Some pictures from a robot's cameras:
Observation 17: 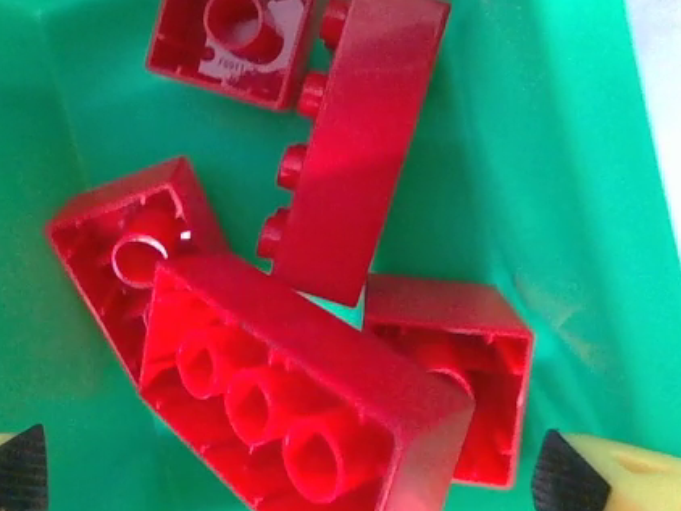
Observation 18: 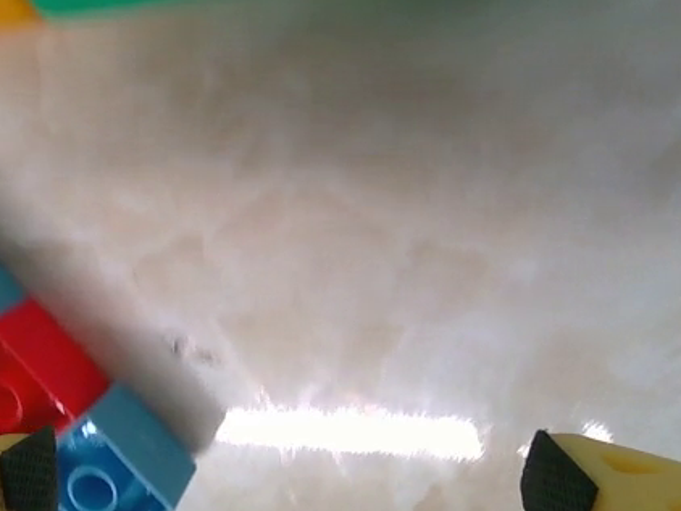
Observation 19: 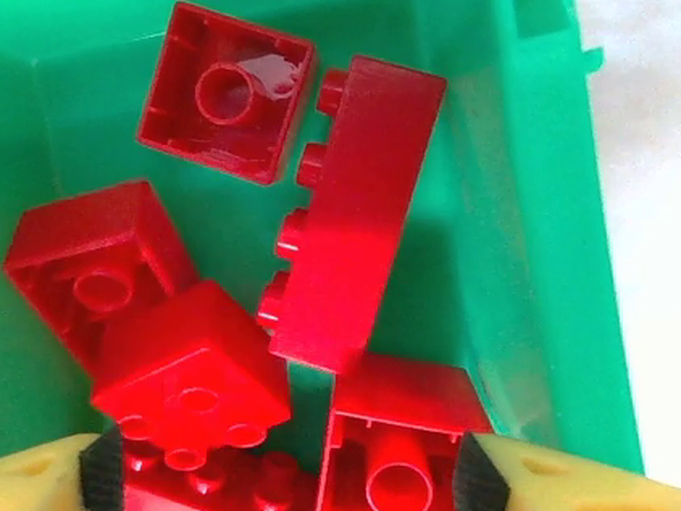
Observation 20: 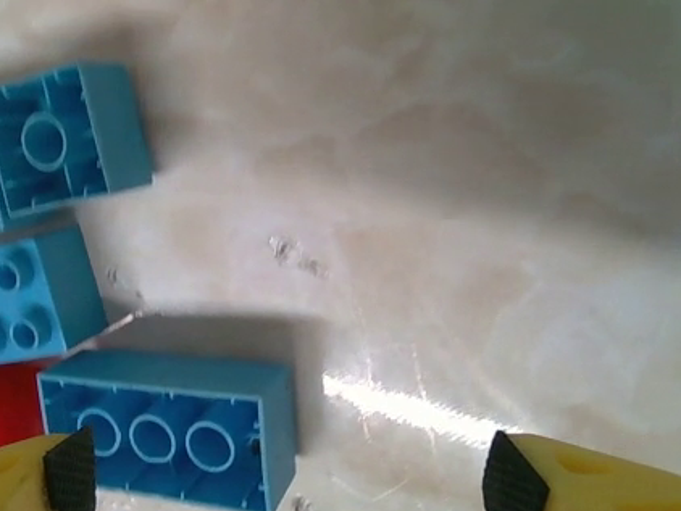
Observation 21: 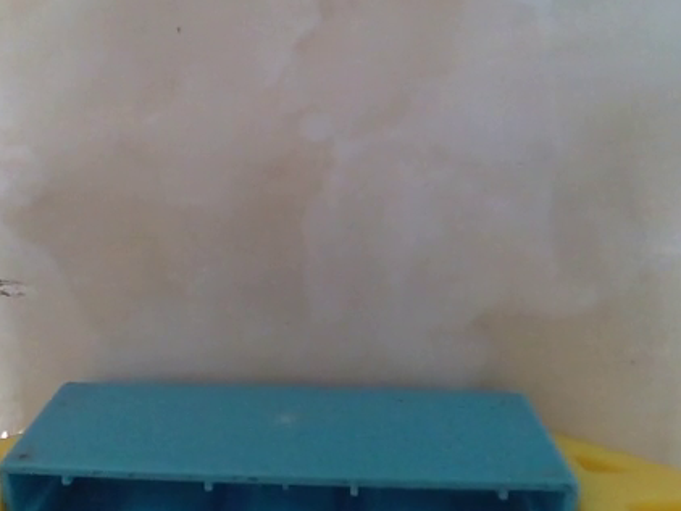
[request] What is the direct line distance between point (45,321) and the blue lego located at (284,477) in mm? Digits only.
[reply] 44
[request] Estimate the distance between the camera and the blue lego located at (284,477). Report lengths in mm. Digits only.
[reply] 71
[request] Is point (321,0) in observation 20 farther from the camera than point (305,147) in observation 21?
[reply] yes
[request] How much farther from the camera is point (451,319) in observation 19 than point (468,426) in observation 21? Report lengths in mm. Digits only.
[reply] 81
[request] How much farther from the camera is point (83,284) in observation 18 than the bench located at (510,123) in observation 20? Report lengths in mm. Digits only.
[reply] 24
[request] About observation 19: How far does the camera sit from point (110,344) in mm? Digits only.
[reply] 142
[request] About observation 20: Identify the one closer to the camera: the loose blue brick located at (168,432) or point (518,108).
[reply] point (518,108)
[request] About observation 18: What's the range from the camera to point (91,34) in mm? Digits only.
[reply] 150
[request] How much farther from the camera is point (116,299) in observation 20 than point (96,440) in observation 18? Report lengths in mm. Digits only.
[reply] 25
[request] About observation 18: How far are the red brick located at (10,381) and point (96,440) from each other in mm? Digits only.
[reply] 26
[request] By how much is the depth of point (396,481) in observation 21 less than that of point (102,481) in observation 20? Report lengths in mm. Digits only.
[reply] 92
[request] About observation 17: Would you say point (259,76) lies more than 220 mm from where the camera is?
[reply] no
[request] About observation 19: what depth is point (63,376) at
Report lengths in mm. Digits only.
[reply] 156
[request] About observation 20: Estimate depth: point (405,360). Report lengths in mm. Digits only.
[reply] 160
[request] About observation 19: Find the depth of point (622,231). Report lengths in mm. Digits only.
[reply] 161
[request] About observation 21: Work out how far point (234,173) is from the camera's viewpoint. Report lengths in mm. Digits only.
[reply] 84
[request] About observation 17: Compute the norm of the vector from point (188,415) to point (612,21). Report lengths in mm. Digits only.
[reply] 102
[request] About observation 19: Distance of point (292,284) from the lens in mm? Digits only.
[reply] 128
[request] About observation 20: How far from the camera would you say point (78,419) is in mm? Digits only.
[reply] 162
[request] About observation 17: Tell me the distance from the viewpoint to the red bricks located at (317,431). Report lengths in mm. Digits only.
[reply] 103
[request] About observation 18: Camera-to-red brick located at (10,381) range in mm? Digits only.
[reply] 149
